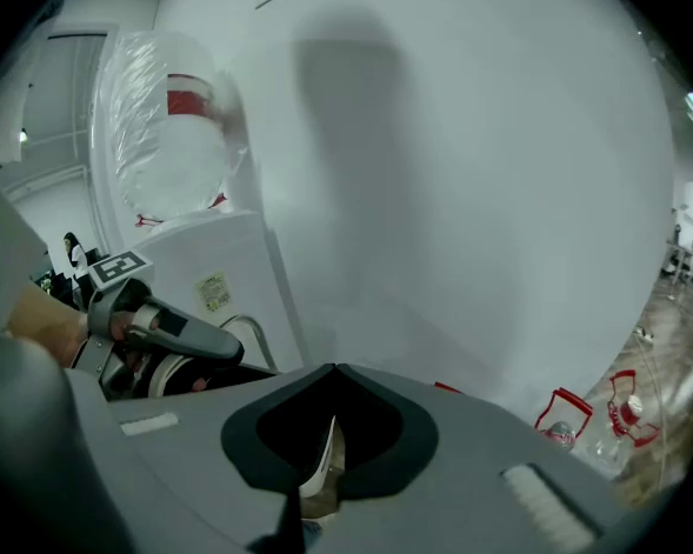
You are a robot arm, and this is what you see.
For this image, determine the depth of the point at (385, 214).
It's roughly 290 mm from the lens.
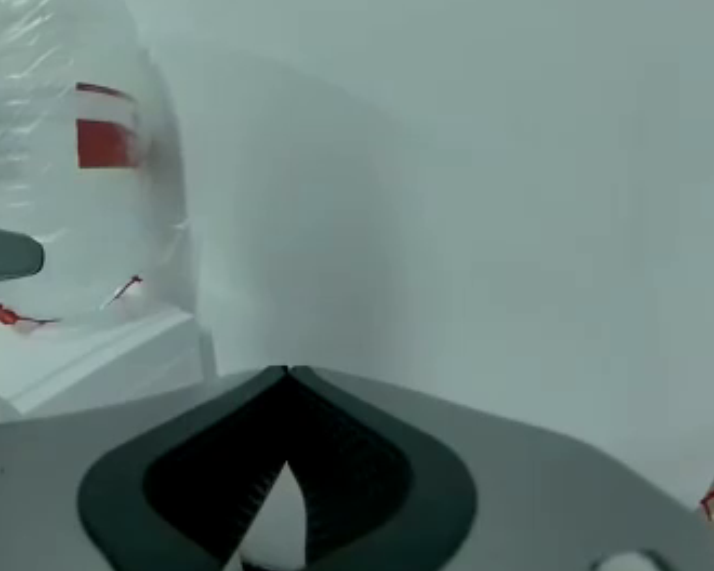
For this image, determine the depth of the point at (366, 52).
It's roughly 336 mm from the lens.
